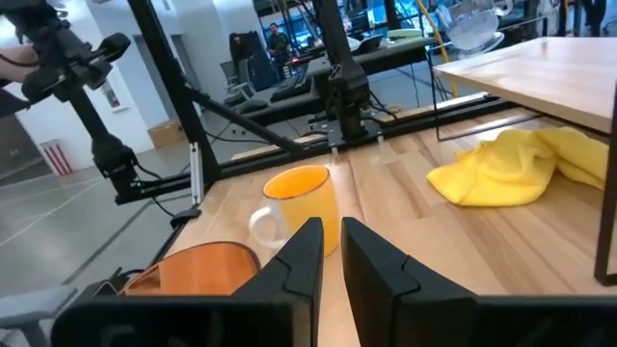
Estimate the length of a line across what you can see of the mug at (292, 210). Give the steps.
Physical size: about 9.7 cm
Endpoints: (257, 210), (336, 210)
Size in the image = 336 - 257 = 79 px
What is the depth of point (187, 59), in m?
4.891
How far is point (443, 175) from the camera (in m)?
0.490
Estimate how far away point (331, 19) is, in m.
0.633
